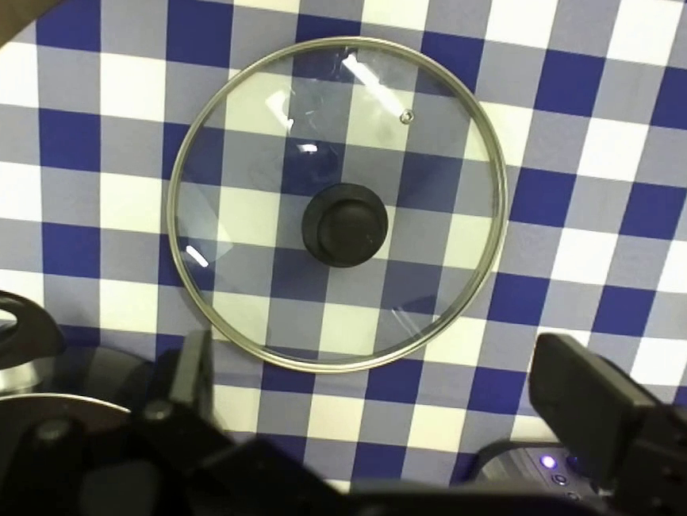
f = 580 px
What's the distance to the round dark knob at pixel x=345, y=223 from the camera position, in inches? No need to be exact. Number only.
15
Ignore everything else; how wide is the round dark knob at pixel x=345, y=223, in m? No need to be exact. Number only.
0.06
